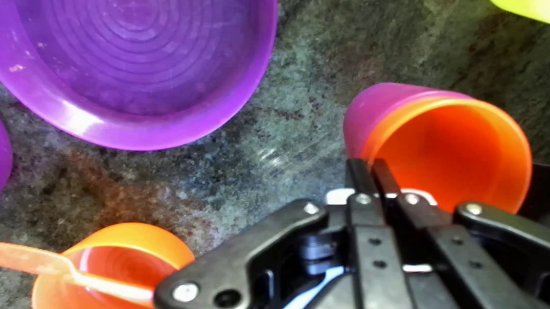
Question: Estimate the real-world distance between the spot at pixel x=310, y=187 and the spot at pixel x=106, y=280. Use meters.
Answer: Straight line: 0.167 m.

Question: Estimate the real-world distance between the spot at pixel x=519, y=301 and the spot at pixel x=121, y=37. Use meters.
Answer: Straight line: 0.256 m.

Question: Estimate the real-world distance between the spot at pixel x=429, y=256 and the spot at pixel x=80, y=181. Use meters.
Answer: Straight line: 0.274 m.

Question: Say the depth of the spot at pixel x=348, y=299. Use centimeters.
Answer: Maybe 8.5 cm.

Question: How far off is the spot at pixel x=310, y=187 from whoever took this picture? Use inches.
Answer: Depth: 11.7 in.

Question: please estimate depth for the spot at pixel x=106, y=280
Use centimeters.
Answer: Depth: 28.7 cm.

